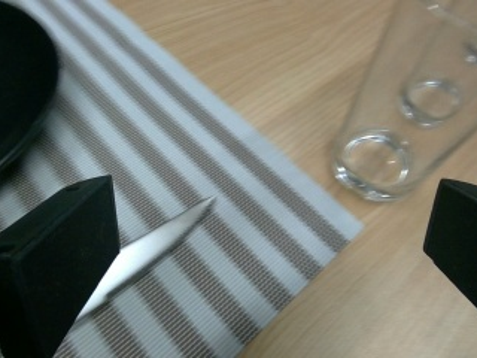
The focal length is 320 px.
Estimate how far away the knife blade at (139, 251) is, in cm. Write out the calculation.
True span ≈ 1.5 cm
Edges: (133, 243), (150, 266)
Span in pixels = √((150 - 133)² + (266 - 243)²) = 29 px
Depth = focal length · true span / span in pixels = 320 · 1.5 / 29 = 16.6 cm
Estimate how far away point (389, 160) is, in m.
0.163
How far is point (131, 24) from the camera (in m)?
0.276
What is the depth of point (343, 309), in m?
0.162
